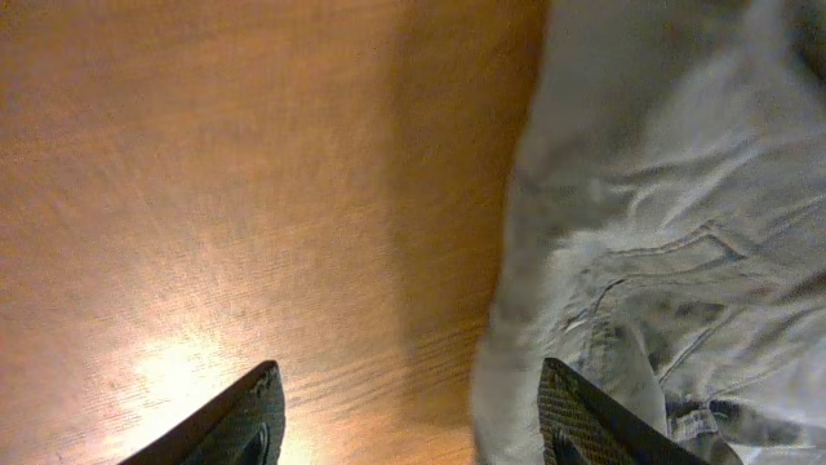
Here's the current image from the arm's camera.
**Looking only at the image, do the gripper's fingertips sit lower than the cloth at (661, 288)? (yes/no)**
yes

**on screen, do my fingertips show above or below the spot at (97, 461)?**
above

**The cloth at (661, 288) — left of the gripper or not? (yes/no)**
no

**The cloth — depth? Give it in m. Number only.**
0.230

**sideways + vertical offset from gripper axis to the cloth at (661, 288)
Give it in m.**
0.137 to the right, 0.056 down

